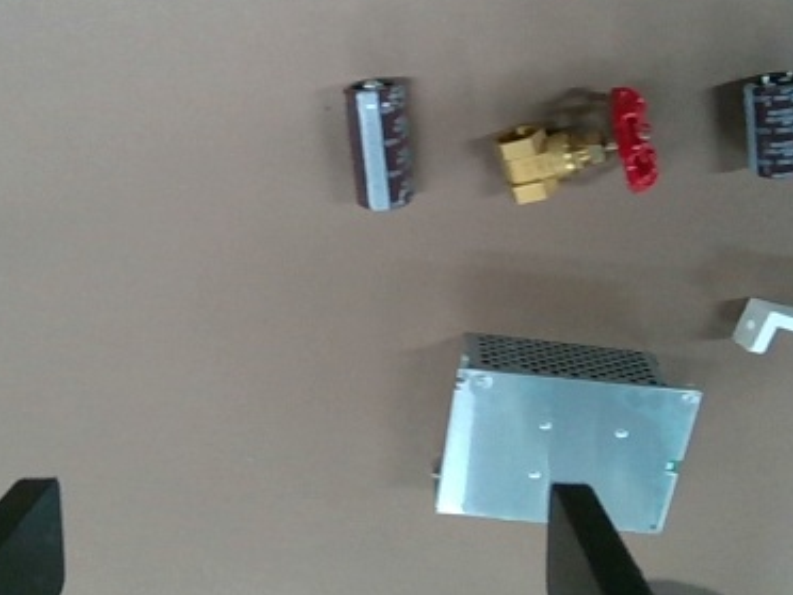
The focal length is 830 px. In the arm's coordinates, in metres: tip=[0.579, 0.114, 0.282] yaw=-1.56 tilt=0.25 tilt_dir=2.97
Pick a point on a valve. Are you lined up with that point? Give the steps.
Valve: at (542, 154)
Going straight down, the gripper lands at: (358, 168)
Offset right in the picture: about 0.091 m
Offset up in the picture: about 0.006 m
Picture right, in the arm's axes = (cos(yaw), sin(yaw)) = (cos(-1.56), sin(-1.56)) = (0.011, -1.000)
Picture up, in the arm's axes = (-sin(yaw), cos(yaw)) = (1.000, 0.011)
Move = offset right * picture right + offset up * picture up = 0.091 * (0.011, -1.000) + 0.006 * (1.000, 0.011) = (0.007, -0.091) m
Goal = tip + move = (0.579, 0.114) + (0.007, -0.091) = (0.586, 0.023) m
Length of the move = sqrt(0.007^2 + (-0.091)^2) = 0.091 m
Lined up (within 0.02 m)? 0.091 >= 0.02, so no
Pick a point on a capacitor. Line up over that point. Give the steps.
Capacitor: at (380, 122)
Going straight down, the gripper lands at: (358, 168)
Offset right in the picture: about 0.011 m
Offset up in the picture: about 0.024 m
Picture right, in the arm's axes = (cos(yaw), sin(yaw)) = (cos(-1.56), sin(-1.56)) = (0.011, -1.000)
Picture up, in the arm's axes = (-sin(yaw), cos(yaw)) = (1.000, 0.011)
Move = offset right * picture right + offset up * picture up = 0.011 * (0.011, -1.000) + 0.024 * (1.000, 0.011) = (0.024, -0.011) m
Goal = tip + move = (0.579, 0.114) + (0.024, -0.011) = (0.603, 0.103) m
Length of the move = sqrt(0.024^2 + (-0.011)^2) = 0.026 m
Lined up before moving (within 0.02 m)? 0.026 >= 0.02, so no
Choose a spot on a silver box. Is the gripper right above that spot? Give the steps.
Silver box: at (546, 414)
Going straight down, the gripper lands at: (358, 168)
Offset right in the picture: about 0.100 m
Offset up in the picture: about -0.137 m
Picture right, in the arm's axes = (cos(yaw), sin(yaw)) = (cos(-1.56), sin(-1.56)) = (0.011, -1.000)
Picture up, in the arm's axes = (-sin(yaw), cos(yaw)) = (1.000, 0.011)
Move = offset right * picture right + offset up * picture up = 0.100 * (0.011, -1.000) + (-0.137) * (1.000, 0.011) = (-0.136, -0.102) m
Goal = tip + move = (0.579, 0.114) + (-0.136, -0.102) = (0.443, 0.012) m
Length of the move = sqrt((-0.136)^2 + (-0.102)^2) = 0.170 m
Lined up (within 0.02 m)? 0.170 >= 0.02, so no
